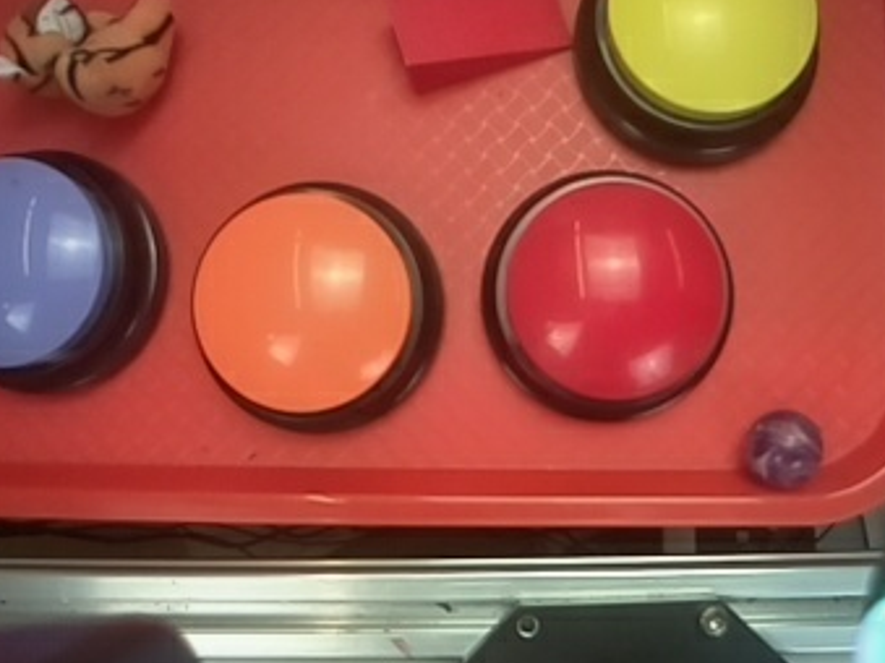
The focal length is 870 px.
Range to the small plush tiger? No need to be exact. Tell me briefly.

28 cm.

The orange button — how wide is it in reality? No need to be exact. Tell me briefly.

8 cm, roughly.

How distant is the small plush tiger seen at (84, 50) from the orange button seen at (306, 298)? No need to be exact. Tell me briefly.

I get 11 cm.

